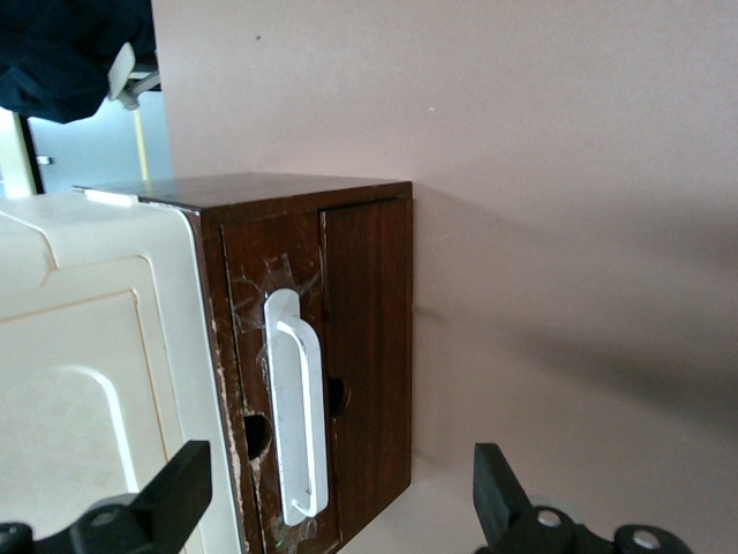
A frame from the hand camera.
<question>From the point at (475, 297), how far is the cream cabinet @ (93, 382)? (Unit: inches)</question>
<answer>~11.5 in</answer>
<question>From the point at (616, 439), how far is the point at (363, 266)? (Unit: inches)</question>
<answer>~9.4 in</answer>
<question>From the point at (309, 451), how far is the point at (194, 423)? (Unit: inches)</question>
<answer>~3.4 in</answer>
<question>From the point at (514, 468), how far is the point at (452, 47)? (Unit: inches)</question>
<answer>~14.5 in</answer>
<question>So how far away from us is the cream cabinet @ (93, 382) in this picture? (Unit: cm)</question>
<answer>It's roughly 25.2 cm from the lens.</answer>
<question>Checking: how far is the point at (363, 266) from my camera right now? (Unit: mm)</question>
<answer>Looks like 378 mm.</answer>
